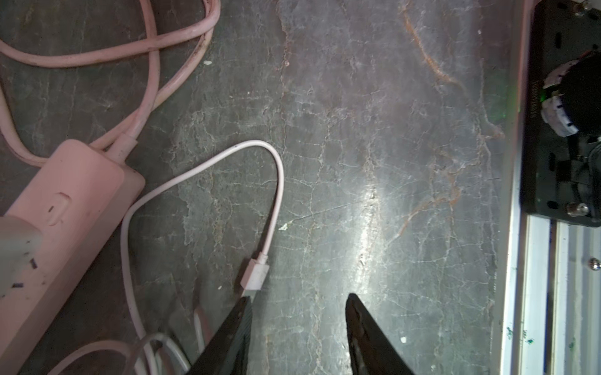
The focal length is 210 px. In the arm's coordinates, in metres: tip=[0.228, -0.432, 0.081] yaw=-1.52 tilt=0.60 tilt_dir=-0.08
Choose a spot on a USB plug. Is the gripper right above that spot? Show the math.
USB plug: pixel (255, 274)
Going straight down, the gripper lands at: (290, 267)
Offset right in the picture ≈ -0.027 m
Offset up in the picture ≈ -0.003 m
Picture right, in the arm's axes = (cos(yaw), sin(yaw)) = (cos(-1.52), sin(-1.52)) = (0.051, -0.999)
Picture up, in the arm's axes = (-sin(yaw), cos(yaw)) = (0.999, 0.051)
Move = offset right * picture right + offset up * picture up = -0.027 * (0.051, -0.999) + (-0.003) * (0.999, 0.051) = (-0.004, 0.027) m
New position = tip + move = (0.228, -0.432) + (-0.004, 0.027) = (0.224, -0.405) m
Length of the move = sqrt((-0.004)^2 + 0.027^2) = 0.027 m
Lined up (within 0.02 m)? 0.027 >= 0.02, so no
